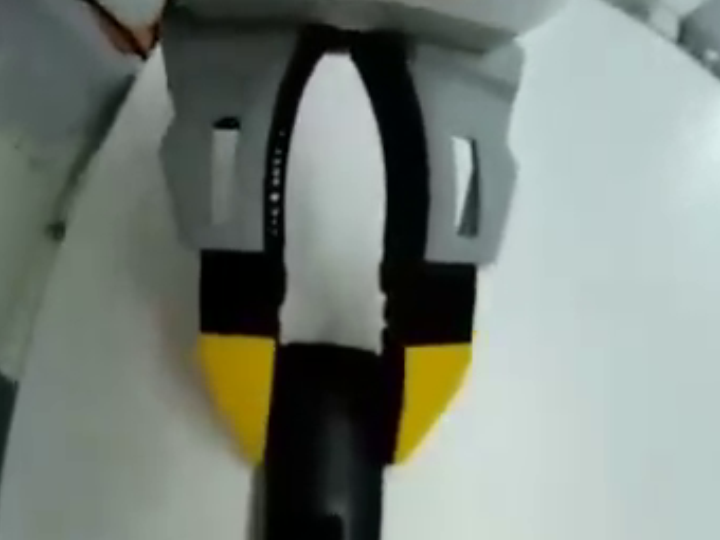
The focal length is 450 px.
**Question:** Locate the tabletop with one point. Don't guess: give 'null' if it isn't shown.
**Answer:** (651, 390)

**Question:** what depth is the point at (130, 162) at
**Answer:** Somewhere near 19.6 centimeters.

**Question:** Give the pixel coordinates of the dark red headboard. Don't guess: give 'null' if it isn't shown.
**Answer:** null

